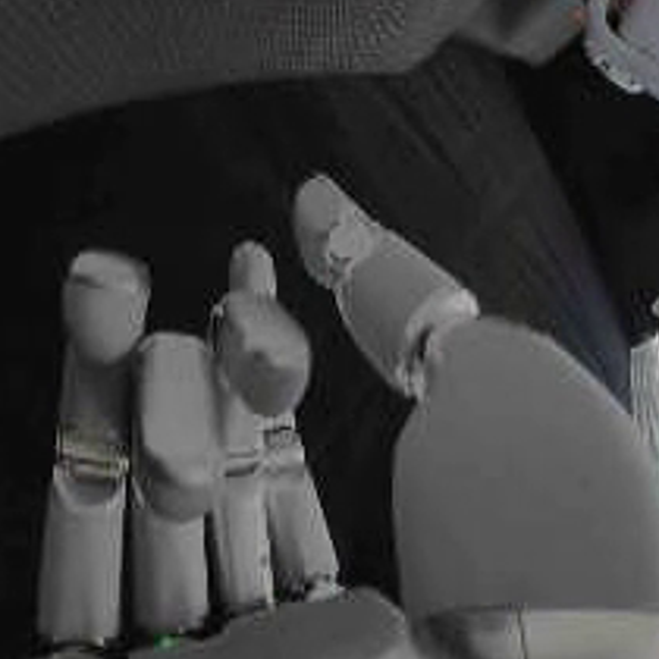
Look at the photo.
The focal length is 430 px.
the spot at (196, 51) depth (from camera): 339 mm
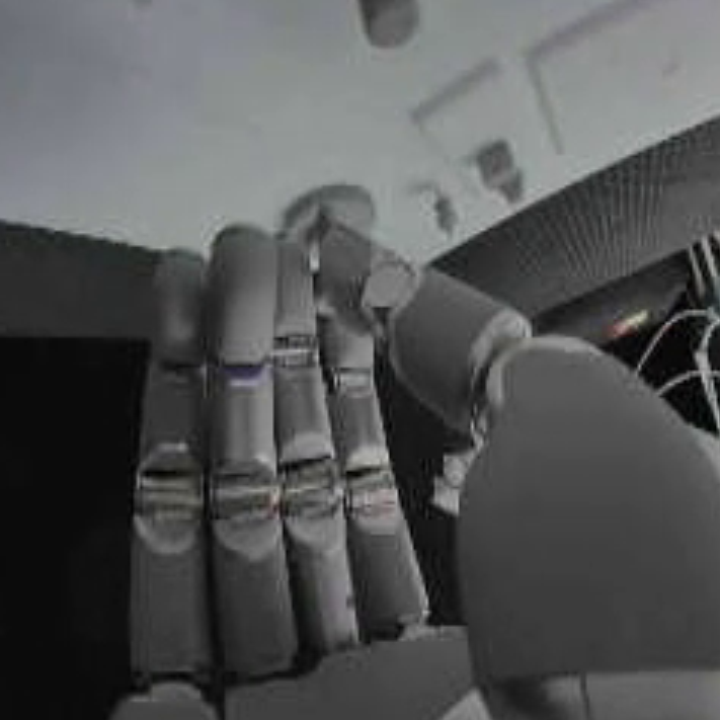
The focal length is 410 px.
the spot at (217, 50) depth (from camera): 141 mm
